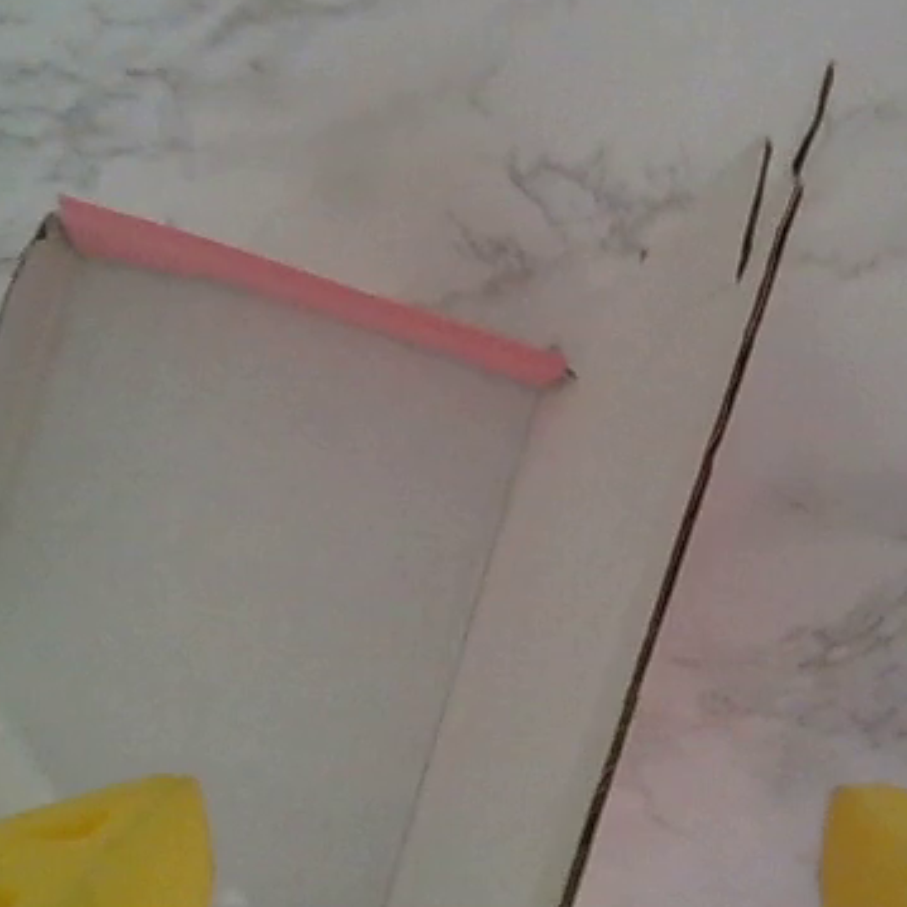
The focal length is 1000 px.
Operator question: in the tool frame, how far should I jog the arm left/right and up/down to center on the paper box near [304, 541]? left: 2.2 in, then down: 2.4 in
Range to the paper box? 10.4 in
